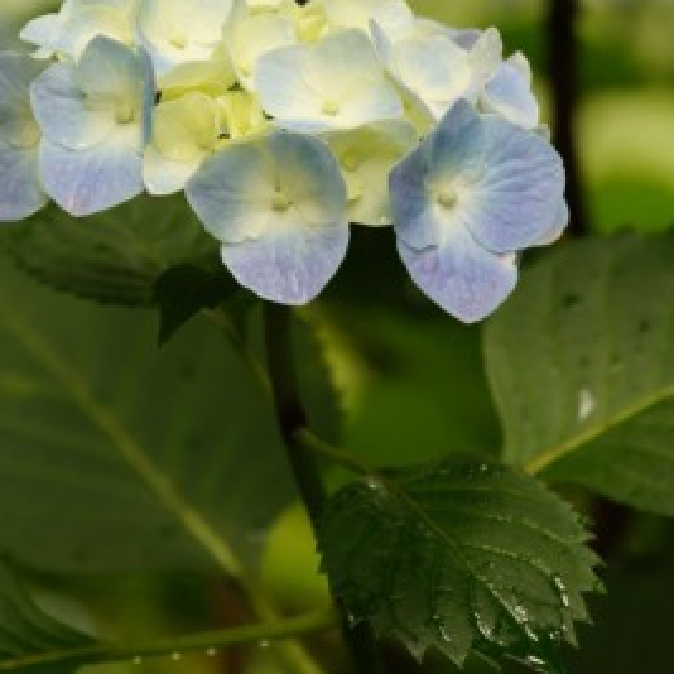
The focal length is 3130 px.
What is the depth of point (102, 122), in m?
0.665
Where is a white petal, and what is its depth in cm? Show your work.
Pixel: (92, 175)
Endpoints: (41, 175), (140, 175)
Span in pixels = 140 - 41 = 99 px
Real span ≈ 2.1 cm
Distance = focal length * real span / span in pixels = 3130 * 2.1 / 99 = 66.4 cm
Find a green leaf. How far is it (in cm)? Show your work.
Pixel: (460, 561)
Endpoints: (321, 523), (591, 589)
Span in pixels = sqrt((591 - 321)^2 + (589 - 523)^2) = 278 px
Real span ≈ 5.9 cm
Distance = focal length * real span / span in pixels = 3130 * 5.9 / 278 = 66.4 cm
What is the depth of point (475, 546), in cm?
66.7
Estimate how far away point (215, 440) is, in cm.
87.3
